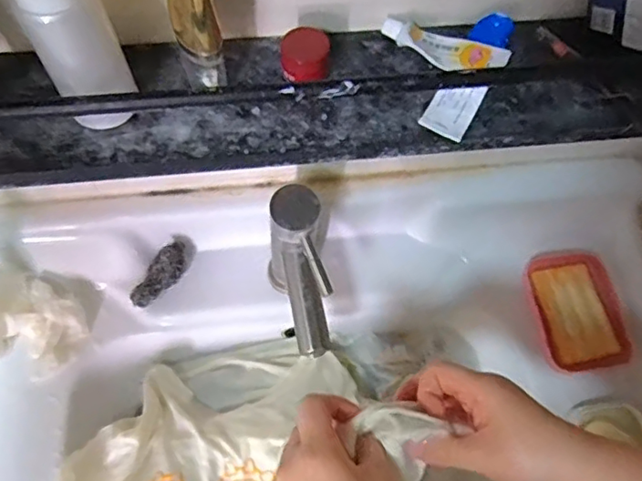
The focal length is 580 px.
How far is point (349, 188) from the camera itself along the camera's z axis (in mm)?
614

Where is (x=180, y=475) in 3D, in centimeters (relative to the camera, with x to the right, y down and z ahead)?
(-13.9, 23.2, 57.0)

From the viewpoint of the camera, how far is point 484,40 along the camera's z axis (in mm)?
398

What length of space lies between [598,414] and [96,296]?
21.93 inches

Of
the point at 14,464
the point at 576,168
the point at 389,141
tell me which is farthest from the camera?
the point at 576,168

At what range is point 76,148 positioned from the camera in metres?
0.367

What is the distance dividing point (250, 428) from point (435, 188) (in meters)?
0.324

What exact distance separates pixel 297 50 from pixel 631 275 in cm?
47.8

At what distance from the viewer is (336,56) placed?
40.2 cm

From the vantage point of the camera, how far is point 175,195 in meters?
0.604

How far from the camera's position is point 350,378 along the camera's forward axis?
0.647m

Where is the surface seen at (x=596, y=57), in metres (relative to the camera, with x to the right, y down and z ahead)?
(0.188, -0.124, 0.393)

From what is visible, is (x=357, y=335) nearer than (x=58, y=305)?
No

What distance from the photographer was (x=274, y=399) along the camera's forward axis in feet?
2.063

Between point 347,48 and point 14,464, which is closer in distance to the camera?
point 347,48

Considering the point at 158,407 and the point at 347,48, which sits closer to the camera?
the point at 347,48

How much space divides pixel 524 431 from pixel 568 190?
37.3cm

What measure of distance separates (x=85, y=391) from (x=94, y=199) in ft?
0.671

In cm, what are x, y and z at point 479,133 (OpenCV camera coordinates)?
(10.5, -7.1, 38.5)

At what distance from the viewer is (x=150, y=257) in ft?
2.105

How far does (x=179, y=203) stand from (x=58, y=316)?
0.175 m

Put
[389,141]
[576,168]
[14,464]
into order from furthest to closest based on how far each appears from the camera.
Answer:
1. [576,168]
2. [14,464]
3. [389,141]

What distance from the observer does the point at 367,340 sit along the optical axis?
0.685 m
